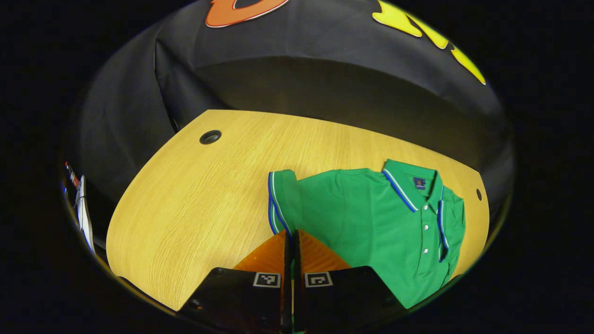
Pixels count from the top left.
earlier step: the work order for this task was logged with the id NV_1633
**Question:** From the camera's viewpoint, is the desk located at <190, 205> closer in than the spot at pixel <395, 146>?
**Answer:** Yes.

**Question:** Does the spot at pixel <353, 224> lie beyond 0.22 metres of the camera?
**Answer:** No.

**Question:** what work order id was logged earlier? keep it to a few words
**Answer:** it was NV_1633

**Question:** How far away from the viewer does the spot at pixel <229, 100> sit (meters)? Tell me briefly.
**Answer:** Close to 0.340 metres.

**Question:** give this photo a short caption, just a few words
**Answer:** robot gripper over clothing on a table

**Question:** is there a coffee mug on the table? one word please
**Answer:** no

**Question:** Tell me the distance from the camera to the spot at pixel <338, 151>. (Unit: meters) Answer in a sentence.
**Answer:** It's roughly 0.255 metres from the lens.

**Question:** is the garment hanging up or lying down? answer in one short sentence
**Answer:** it's lying down on the tabletop.

